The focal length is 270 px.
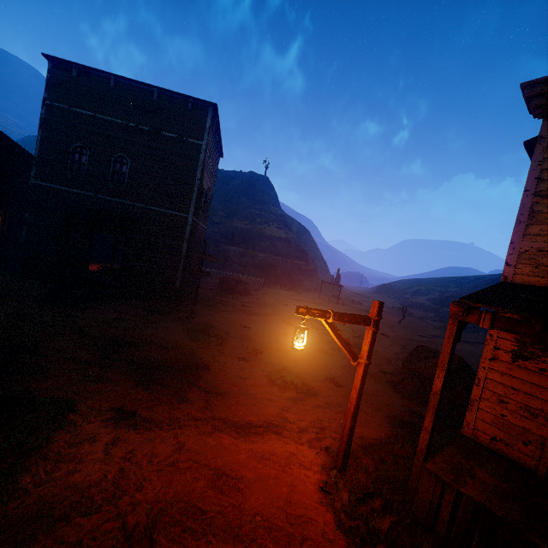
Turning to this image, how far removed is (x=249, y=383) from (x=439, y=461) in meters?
4.95

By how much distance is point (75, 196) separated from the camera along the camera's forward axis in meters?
14.3

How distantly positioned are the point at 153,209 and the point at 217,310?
6.57 metres

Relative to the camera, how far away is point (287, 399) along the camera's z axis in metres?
7.68

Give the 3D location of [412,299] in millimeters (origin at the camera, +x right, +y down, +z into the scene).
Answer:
(23342, 4264, 46250)

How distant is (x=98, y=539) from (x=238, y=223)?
41.5 m

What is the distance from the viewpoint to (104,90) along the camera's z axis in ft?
46.1

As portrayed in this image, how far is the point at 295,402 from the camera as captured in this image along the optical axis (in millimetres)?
7586

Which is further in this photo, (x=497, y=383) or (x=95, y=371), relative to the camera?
(x=95, y=371)

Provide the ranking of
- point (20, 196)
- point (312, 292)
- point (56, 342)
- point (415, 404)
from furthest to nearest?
point (312, 292) > point (20, 196) > point (415, 404) > point (56, 342)

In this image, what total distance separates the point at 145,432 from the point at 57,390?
2330mm

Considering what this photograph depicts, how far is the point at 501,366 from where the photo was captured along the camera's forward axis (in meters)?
5.38

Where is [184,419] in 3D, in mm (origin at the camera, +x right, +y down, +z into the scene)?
(-1915, 3124, 5863)

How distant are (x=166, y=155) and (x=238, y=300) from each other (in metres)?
10.7

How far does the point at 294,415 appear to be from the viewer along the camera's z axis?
6906 mm

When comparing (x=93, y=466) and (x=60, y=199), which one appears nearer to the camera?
(x=93, y=466)

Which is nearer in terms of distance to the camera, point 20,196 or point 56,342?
point 56,342

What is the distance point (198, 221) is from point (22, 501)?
15.7 meters

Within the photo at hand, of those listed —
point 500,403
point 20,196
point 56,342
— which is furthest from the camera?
point 20,196

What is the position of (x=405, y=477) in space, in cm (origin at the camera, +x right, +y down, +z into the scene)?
(254, 393, 529)

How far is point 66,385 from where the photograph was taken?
20.1 ft

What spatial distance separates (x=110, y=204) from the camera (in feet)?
47.8

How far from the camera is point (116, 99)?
14.2 meters
